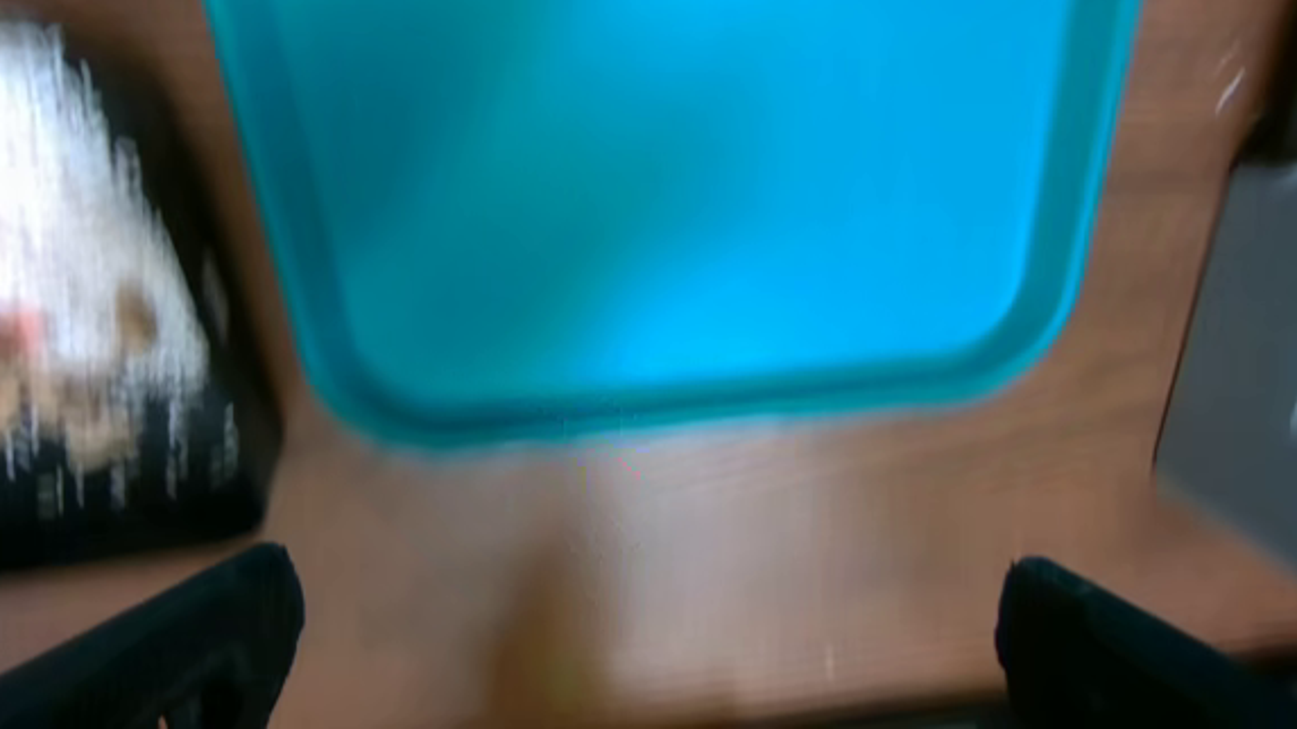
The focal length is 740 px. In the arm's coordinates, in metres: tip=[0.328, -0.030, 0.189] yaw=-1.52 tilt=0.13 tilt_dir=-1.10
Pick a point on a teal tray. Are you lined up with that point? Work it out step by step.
Teal tray: at (677, 155)
Spot straight below the gripper: (587, 211)
Offset right in the image ≈ 0.033 m
Offset up in the image ≈ 0.019 m
Image right, in the arm's axes = (cos(yaw), sin(yaw)) = (cos(-1.52), sin(-1.52)) = (0.051, -0.999)
Image up, in the arm's axes = (-sin(yaw), cos(yaw)) = (0.999, 0.051)
Move = offset right · image right + offset up · image up = 0.033 · (0.051, -0.999) + 0.019 · (0.999, 0.051) = (0.021, -0.032) m
Goal = tip + move = (0.328, -0.030) + (0.021, -0.032) = (0.349, -0.062) m
Length of the move = √(0.021² + (-0.032)²) = 0.038 m
Lined up (within 0.02 m)? 0.038 ≥ 0.02, so no
